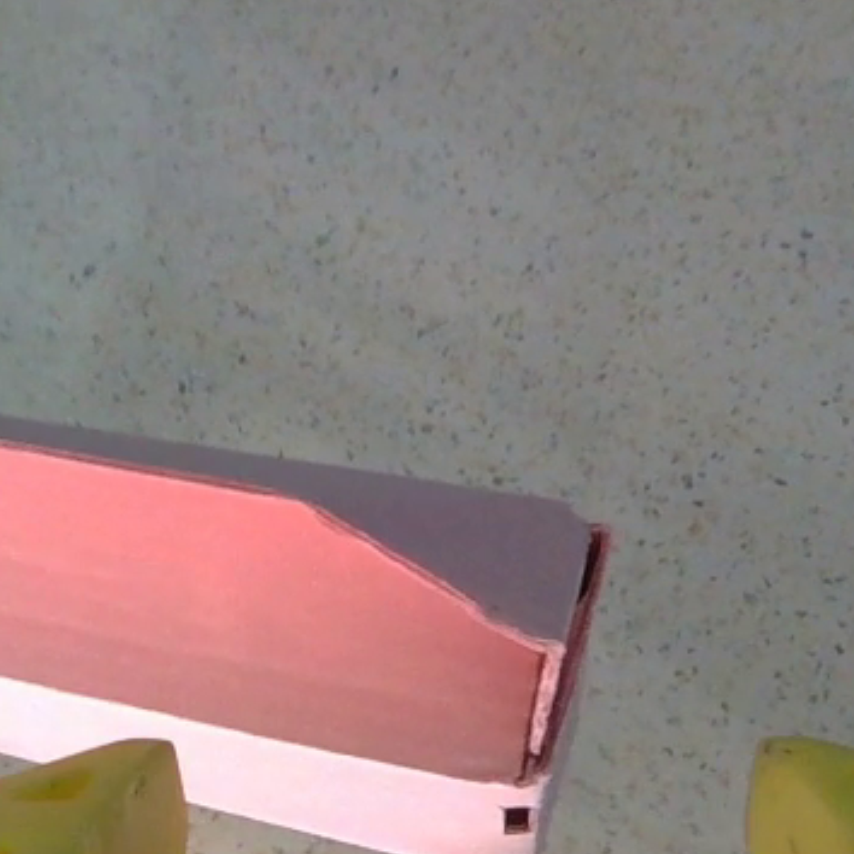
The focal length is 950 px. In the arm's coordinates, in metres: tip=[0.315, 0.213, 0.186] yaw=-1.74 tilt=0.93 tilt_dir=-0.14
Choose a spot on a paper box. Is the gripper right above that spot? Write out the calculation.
Paper box: at (353, 645)
Where the gripper would land: (477, 830)
Error right in the image ~ -0.017 m
Error up in the image ~ 0.023 m
Image right, in the arm's axes = (cos(yaw), sin(yaw)) = (cos(-1.74), sin(-1.74)) = (-0.168, -0.986)
Image up, in the arm's axes = (-sin(yaw), cos(yaw)) = (0.986, -0.168)
Move = error right * image right + error up * image up = -0.017 * (-0.168, -0.986) + 0.023 * (0.986, -0.168) = (0.026, 0.013) m
New position = tip + move = (0.315, 0.213) + (0.026, 0.013) = (0.341, 0.226) m
Distance to move = sqrt(0.026**2 + 0.013**2) = 0.029 m
Lined up (within 0.02 m)? 0.029 >= 0.02, so no
